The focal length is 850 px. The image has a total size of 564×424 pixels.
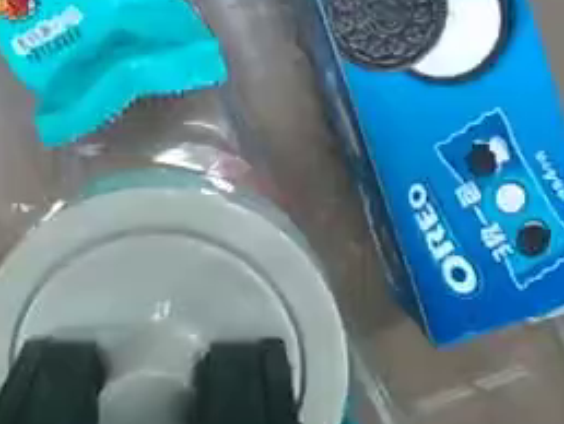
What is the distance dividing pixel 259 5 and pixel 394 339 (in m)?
0.15

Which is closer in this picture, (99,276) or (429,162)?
(99,276)

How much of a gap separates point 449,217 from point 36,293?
0.474 feet

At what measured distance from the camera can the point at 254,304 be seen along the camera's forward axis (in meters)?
0.17

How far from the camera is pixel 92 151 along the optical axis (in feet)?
1.09

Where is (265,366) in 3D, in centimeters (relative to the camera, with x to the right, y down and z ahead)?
(-0.3, 2.5, 14.5)

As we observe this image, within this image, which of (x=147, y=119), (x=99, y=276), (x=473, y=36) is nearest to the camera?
(x=99, y=276)

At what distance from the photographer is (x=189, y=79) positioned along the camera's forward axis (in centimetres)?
22.7

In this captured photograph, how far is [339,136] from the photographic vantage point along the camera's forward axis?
0.32 meters

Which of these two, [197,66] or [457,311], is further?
[457,311]

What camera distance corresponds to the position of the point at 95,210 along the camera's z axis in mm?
165

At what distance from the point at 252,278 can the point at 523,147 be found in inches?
5.16

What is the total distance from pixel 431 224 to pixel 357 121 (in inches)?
1.54

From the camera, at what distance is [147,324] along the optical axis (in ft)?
0.53

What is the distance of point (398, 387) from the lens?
367 millimetres

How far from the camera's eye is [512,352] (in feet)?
1.21

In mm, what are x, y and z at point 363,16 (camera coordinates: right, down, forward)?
(25, -59, 254)

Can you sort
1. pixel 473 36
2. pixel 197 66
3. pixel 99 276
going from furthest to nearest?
1. pixel 473 36
2. pixel 197 66
3. pixel 99 276

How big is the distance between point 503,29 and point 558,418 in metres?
0.19

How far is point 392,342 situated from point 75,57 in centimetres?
20.3

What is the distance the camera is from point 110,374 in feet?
0.49

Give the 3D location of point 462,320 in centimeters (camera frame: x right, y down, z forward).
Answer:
(5.6, 3.3, 27.5)
